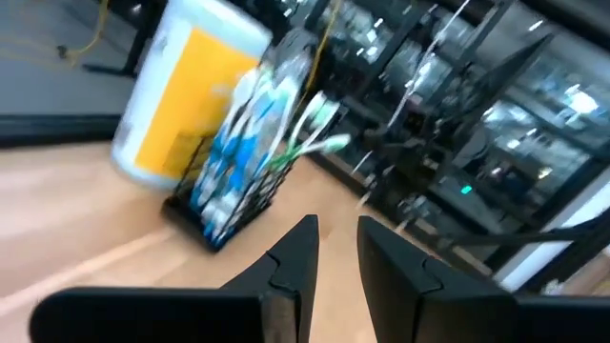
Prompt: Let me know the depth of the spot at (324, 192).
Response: approx. 66.3 cm

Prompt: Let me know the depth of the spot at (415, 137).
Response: approx. 56.4 cm

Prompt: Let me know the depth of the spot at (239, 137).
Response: approx. 29.8 cm

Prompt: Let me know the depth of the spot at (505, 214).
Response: approx. 346.8 cm

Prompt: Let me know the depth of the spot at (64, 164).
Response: approx. 31.3 cm

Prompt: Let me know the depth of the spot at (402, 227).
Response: approx. 73.0 cm

